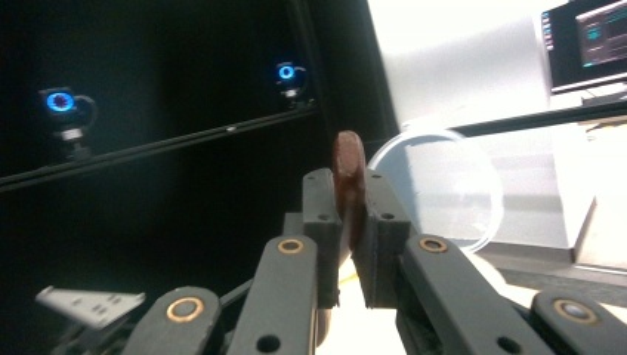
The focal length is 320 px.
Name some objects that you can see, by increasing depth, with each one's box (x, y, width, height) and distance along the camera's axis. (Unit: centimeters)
- clear plastic lid: [368, 130, 135, 123], 32.0 cm
- black camera: [40, 87, 58, 73], 98.2 cm
- computer monitor: [541, 0, 86, 93], 121.2 cm
- black camera: [277, 62, 31, 42], 153.9 cm

